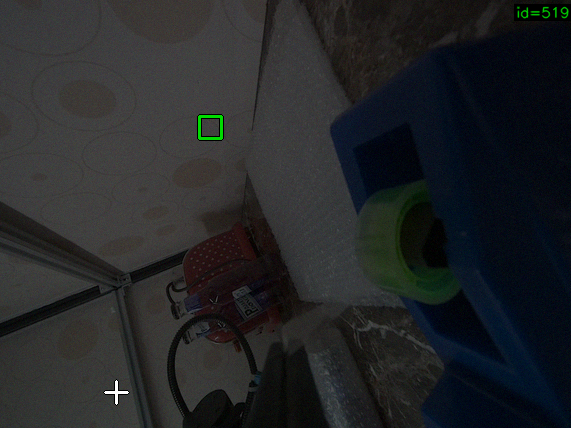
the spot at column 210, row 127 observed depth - 45.2 cm
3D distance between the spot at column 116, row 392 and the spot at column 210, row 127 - 78.7 cm
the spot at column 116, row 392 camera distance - 76.4 cm
